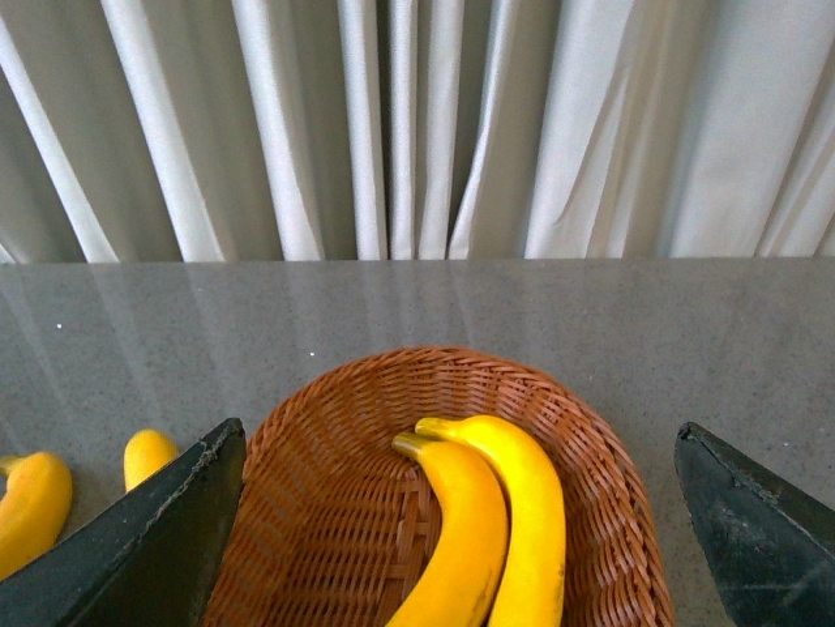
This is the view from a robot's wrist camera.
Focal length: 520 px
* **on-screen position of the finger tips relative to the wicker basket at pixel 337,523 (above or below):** above
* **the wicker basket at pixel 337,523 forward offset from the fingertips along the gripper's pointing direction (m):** 0.148
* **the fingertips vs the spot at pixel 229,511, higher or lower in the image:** higher
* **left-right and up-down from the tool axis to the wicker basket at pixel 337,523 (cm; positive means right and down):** -6.0, 21.3
